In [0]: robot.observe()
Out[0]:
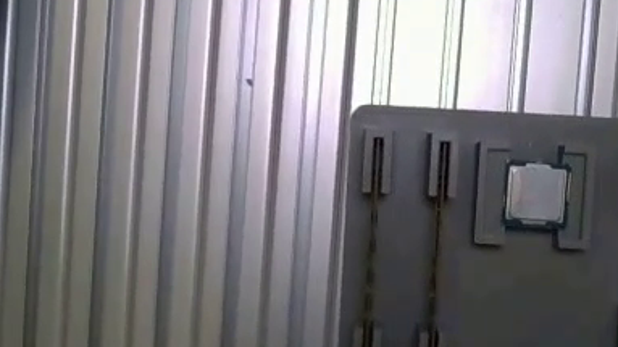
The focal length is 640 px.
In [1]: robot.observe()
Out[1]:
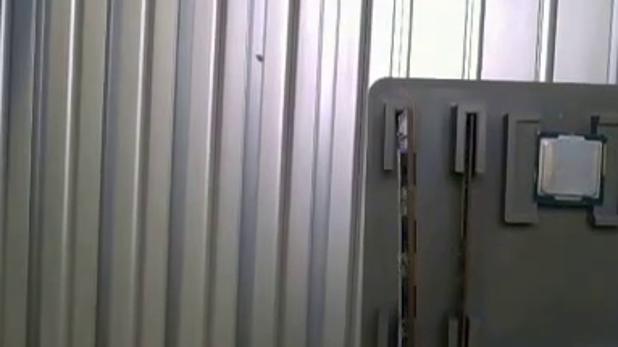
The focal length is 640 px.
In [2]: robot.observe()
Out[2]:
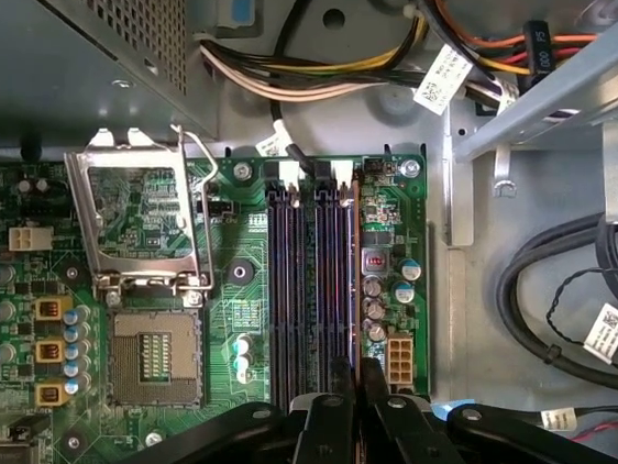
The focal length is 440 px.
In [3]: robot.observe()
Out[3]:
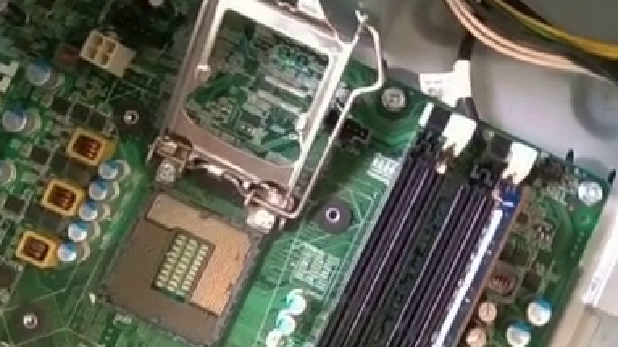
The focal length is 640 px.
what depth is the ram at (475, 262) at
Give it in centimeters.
About 20.0 cm
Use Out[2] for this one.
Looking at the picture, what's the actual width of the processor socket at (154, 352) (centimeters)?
About 3.9 cm
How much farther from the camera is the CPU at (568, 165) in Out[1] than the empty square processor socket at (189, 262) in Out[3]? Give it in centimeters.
11.7 cm
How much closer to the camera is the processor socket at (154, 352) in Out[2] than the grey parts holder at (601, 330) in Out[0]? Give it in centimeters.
17.7 cm
